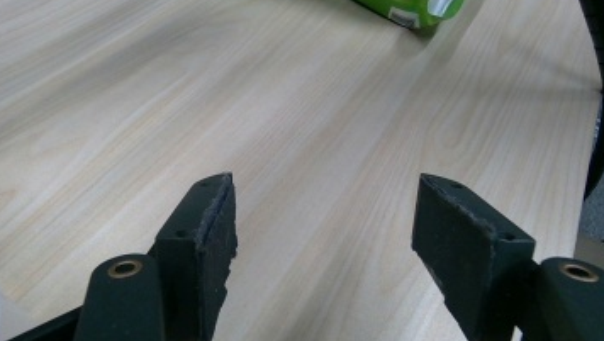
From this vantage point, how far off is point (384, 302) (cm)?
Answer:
15.3 cm
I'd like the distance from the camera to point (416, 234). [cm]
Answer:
10.8 cm
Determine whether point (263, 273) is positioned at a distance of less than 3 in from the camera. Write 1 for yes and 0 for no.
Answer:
0
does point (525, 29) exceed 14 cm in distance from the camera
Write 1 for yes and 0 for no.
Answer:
1
